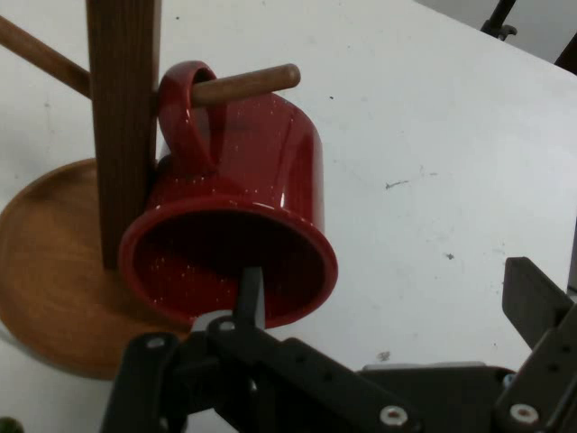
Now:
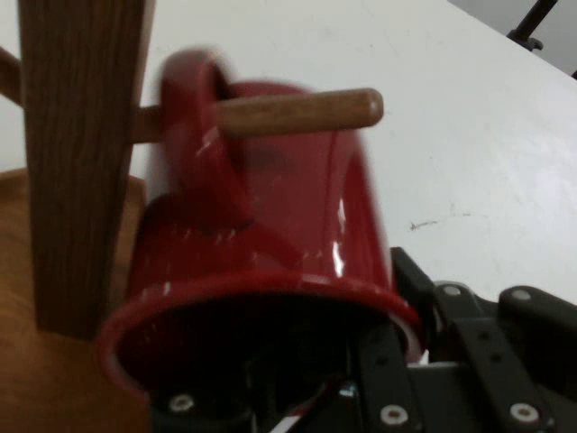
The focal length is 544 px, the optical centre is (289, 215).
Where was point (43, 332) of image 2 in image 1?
[107, 270]
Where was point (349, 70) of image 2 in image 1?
[330, 69]
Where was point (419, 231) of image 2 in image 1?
[393, 189]
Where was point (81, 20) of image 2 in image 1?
[121, 41]
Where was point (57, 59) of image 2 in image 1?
[109, 65]
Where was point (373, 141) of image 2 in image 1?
[351, 122]
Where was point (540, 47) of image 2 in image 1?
[514, 32]
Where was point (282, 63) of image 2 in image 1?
hidden
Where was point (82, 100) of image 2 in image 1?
[124, 88]
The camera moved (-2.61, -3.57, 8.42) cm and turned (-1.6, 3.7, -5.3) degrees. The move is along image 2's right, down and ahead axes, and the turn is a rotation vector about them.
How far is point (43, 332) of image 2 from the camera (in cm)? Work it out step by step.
In image 1: (107, 270)
Lens distortion: small
Corrected for the turn = (107, 270) rotated by (1.6, -3.7, 5.3) degrees = (64, 237)
Disparity in y = 237 - 332 = -95 px
Pixels from centre = 237 - 215 = 22 px
Depth = (focal length * move down - pixels from centre * move ahead) / disparity = (544 * (-3.57) - 22 * 8.42) / (-95) = (-1942.08 - 185.24) / (-95) = -2127.32 / (-95) = 22.4 cm
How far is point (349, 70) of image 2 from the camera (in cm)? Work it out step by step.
In image 1: (330, 69)
Lens distortion: small
Corrected for the turn = (330, 69) rotated by (1.6, -3.7, 5.3) degrees = (309, 56)
Disparity in x = 309 - 349 = -40 px
Pixels from centre = 309 - 289 = 20 px
Depth = (focal length * move right - pixels from centre * move ahead) / disparity = (544 * (-2.61) - 20 * 8.42) / (-40) = (-1419.84 - 168.4) / (-40) = -1588.24 / (-40) = 39.7 cm
